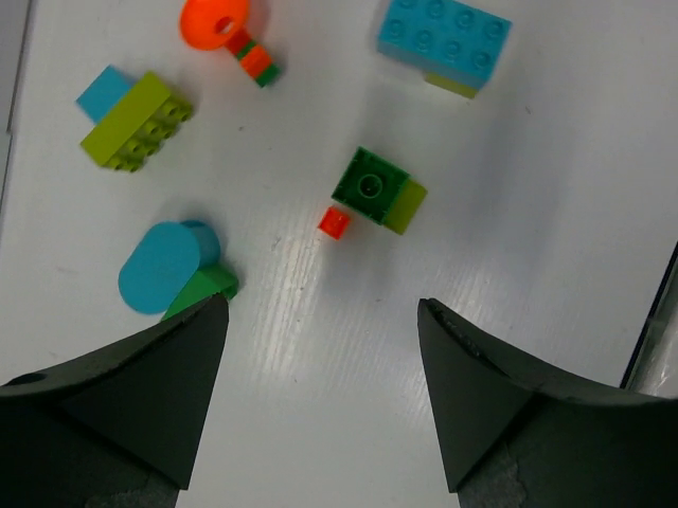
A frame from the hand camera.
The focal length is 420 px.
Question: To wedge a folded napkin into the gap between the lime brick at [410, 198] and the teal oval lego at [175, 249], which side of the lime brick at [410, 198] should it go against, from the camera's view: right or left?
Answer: left

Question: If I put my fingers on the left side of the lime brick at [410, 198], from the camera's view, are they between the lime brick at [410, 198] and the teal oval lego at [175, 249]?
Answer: yes

